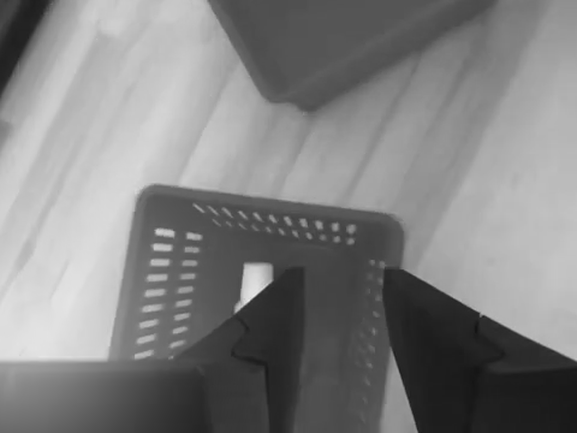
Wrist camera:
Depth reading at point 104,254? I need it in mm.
232 mm
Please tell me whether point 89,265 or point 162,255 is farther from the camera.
point 89,265
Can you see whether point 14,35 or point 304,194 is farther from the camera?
point 14,35
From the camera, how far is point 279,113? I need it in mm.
223 mm
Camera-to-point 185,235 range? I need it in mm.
199 mm
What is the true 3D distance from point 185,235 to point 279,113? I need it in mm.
86 mm
